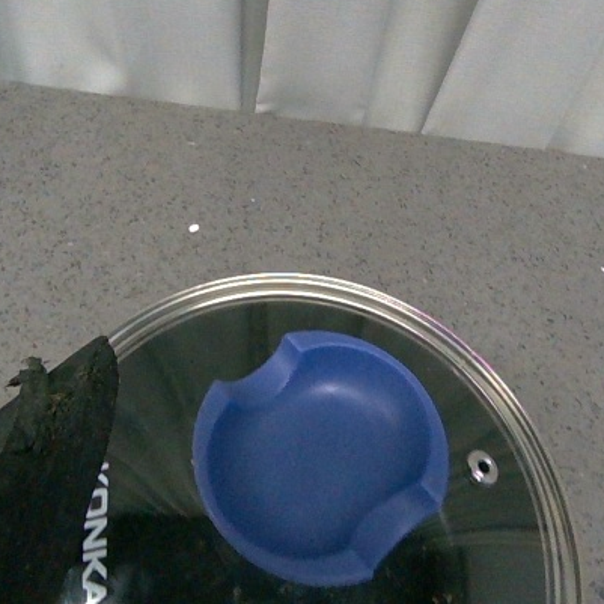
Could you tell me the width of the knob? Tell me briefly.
Looks like 5.7 cm.
